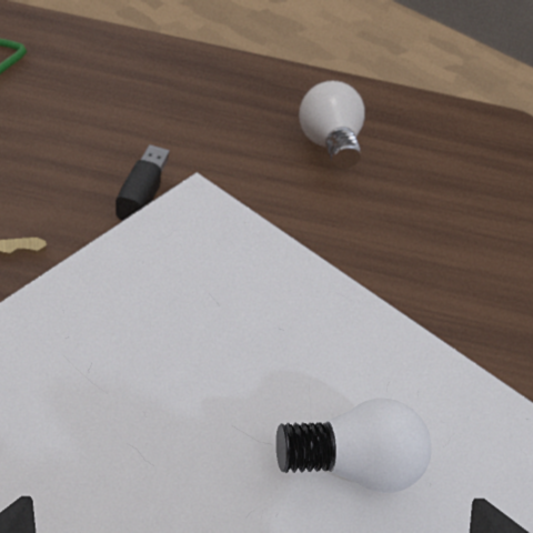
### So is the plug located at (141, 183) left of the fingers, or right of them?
left

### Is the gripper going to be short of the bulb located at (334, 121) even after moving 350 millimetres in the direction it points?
No

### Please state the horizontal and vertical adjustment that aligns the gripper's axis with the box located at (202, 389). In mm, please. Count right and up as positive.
[-13, 4]

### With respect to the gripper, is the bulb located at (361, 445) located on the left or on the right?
right

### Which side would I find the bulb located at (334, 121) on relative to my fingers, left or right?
right

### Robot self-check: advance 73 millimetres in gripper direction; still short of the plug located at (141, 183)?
Yes

